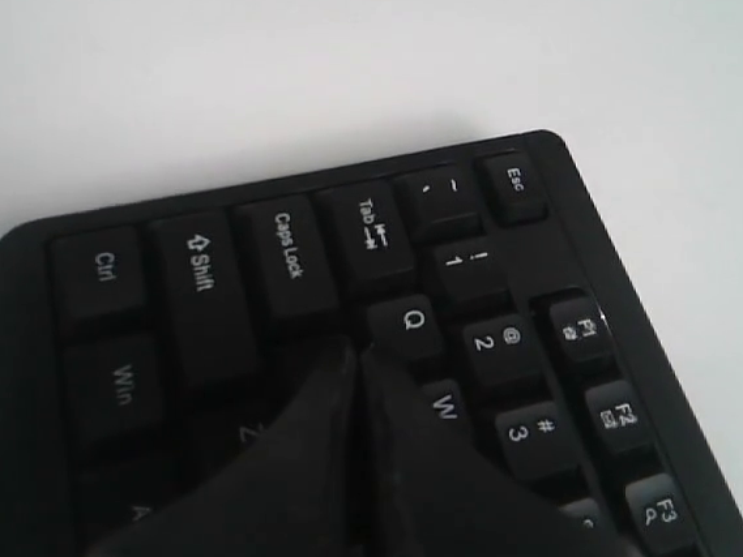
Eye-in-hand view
Q: Before grasping the keyboard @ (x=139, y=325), what lateral and vertical alignment move is needed?
A: The move is 4.4 centimeters left and 1.3 centimeters up.
Q: The keyboard — how far ahead of the fingertips along the approach axis?
A: About 1.6 centimeters, forward only.
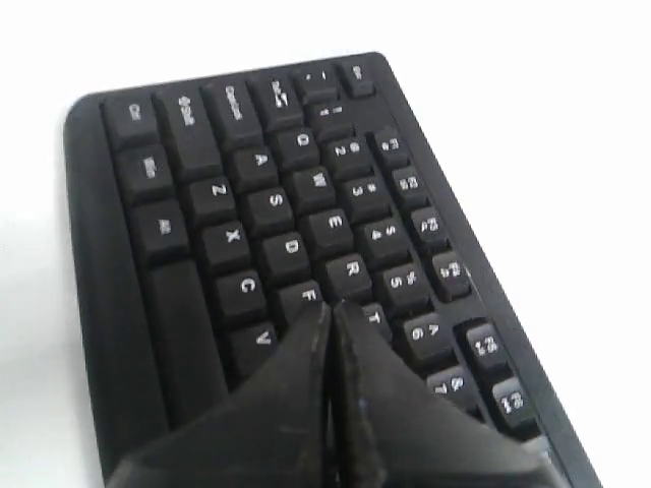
Q: Before grasping the keyboard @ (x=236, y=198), what lateral and vertical alignment move is needed?
A: The move is 3.4 centimeters left and 1.7 centimeters up.
Q: The keyboard — how far ahead of the fingertips along the approach axis?
A: About 7.8 centimeters, forward only.
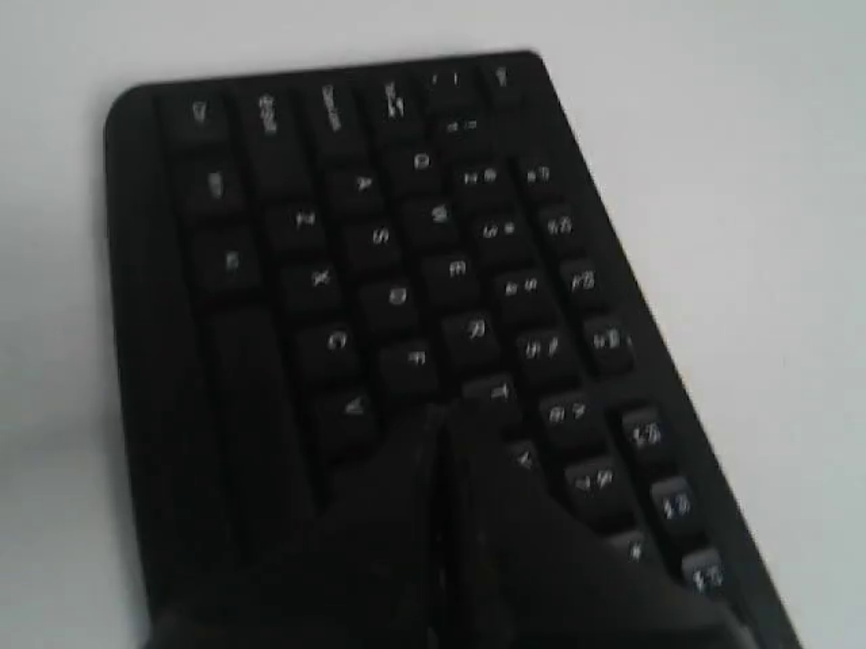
Q: Before grasping the keyboard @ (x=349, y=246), what lateral and vertical alignment move is needed?
A: The move is 2.3 centimeters left and 2.3 centimeters up.
Q: The keyboard — how far ahead of the fingertips along the approach axis?
A: About 7.5 centimeters, forward only.
